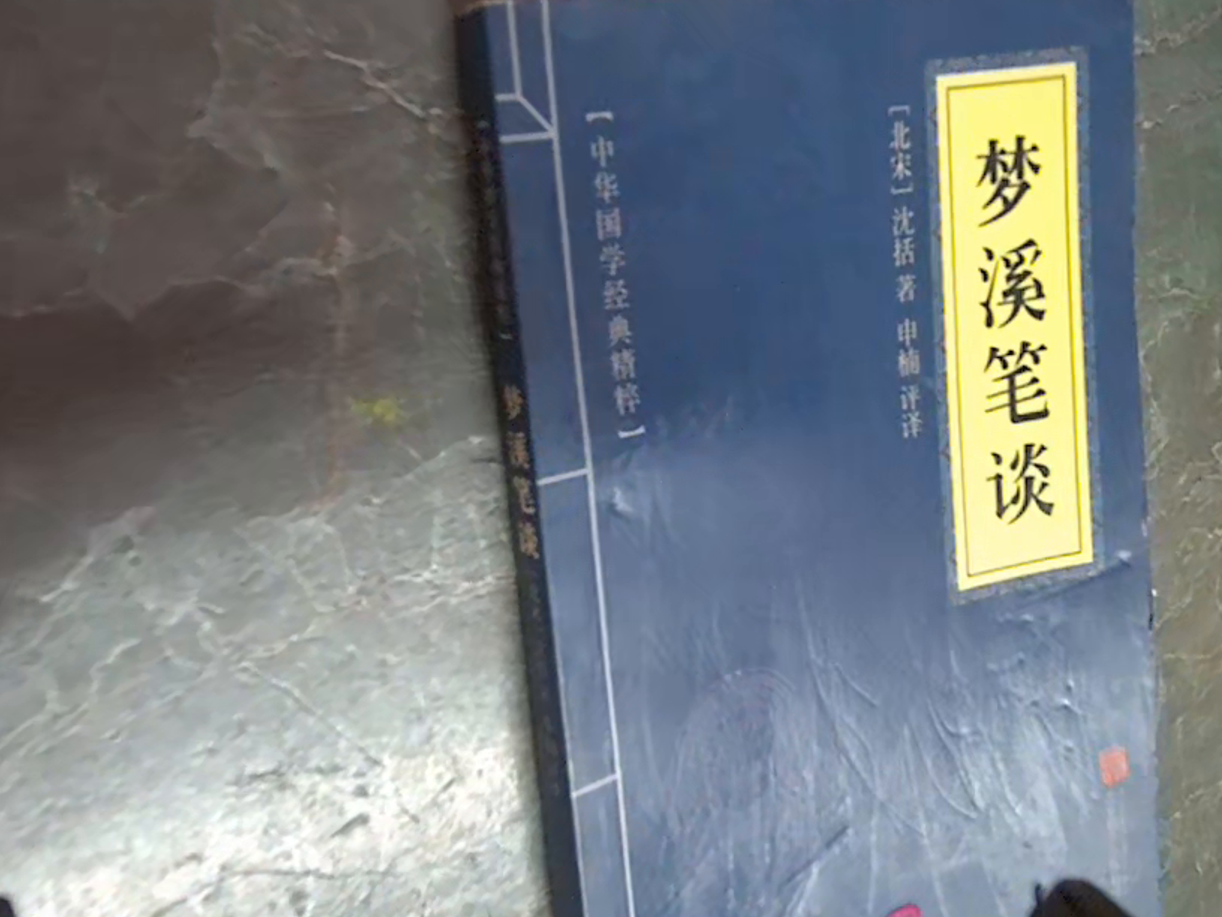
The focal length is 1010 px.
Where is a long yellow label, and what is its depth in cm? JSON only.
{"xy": [1007, 134], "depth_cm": 19.2}
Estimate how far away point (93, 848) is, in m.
0.139
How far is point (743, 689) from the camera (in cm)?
18.3
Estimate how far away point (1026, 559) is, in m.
0.203
